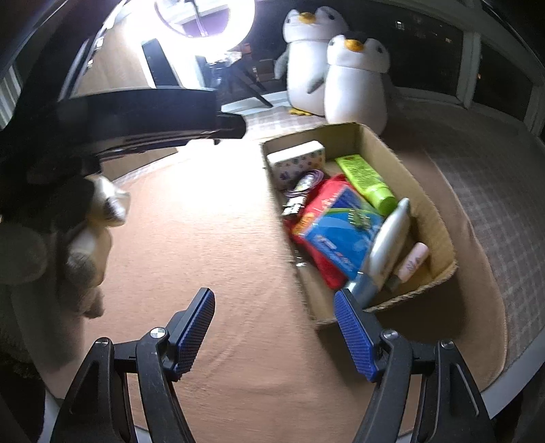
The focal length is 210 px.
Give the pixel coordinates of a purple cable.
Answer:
(309, 178)

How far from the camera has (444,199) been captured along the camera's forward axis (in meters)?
0.25

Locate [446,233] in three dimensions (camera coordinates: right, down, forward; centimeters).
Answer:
(18.4, -0.3, 16.8)

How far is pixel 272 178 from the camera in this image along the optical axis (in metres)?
0.27

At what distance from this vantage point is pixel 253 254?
10.75 inches

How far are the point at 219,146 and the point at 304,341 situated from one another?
41.5 centimetres

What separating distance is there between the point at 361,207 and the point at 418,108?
1.621 feet

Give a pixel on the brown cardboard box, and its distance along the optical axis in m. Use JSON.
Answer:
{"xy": [401, 170], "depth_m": 0.225}

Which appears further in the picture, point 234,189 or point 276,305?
point 234,189

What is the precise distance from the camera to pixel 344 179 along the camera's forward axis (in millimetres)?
253

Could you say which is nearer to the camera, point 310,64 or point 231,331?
point 231,331

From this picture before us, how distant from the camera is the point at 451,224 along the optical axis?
229mm

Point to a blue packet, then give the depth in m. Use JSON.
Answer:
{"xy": [340, 232], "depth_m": 0.178}

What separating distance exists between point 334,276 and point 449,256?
0.13 meters

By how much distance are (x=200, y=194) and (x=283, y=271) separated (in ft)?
0.69

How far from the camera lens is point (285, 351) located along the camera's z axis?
0.668 feet

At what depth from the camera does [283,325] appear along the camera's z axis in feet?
0.72

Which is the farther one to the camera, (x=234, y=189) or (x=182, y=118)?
(x=234, y=189)

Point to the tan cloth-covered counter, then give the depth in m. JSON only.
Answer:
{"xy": [204, 238], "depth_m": 0.302}

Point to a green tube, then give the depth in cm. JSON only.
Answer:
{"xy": [368, 183], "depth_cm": 24.0}

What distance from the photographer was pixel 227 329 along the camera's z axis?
228 mm

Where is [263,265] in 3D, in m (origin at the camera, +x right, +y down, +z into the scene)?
(-0.013, 0.036, 0.262)
